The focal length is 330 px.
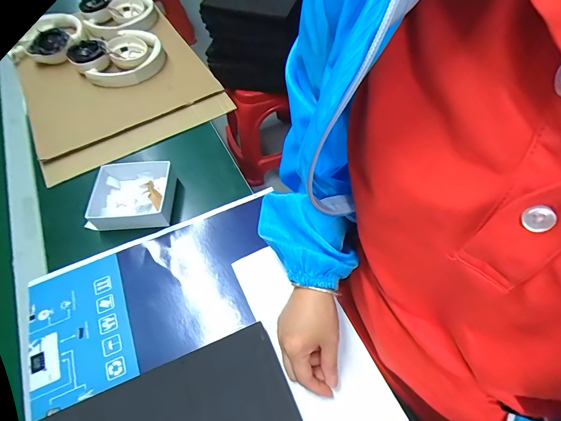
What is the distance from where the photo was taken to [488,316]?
18.1cm

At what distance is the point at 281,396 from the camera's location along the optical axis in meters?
0.335

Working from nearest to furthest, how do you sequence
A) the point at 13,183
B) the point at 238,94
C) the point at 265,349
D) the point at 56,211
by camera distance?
1. the point at 265,349
2. the point at 56,211
3. the point at 13,183
4. the point at 238,94

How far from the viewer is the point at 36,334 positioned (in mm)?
399

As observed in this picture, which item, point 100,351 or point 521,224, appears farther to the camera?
point 100,351

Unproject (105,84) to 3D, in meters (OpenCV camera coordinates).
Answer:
(-0.321, -0.232, 0.615)

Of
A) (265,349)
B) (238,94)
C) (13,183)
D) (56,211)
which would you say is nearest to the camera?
(265,349)

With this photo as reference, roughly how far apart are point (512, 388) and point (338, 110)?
179 millimetres

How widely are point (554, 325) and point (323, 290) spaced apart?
0.202 metres

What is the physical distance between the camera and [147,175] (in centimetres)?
50.9

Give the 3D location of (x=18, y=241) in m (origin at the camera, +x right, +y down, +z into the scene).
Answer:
(-0.368, 0.043, 0.467)

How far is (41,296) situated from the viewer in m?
0.424

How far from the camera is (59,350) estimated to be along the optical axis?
0.388 meters

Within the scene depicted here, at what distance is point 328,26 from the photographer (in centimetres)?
21.5

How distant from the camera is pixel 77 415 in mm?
336

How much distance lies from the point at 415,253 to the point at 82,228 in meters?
0.453

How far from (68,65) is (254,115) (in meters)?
0.599

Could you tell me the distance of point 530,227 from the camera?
143 millimetres

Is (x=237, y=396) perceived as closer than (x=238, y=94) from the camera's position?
Yes

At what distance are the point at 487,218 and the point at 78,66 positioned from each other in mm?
700

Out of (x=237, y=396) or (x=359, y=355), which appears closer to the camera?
(x=237, y=396)

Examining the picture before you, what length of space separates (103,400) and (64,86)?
1.830 ft

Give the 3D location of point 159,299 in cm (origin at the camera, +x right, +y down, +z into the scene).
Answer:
(-15.0, 11.0, 41.4)
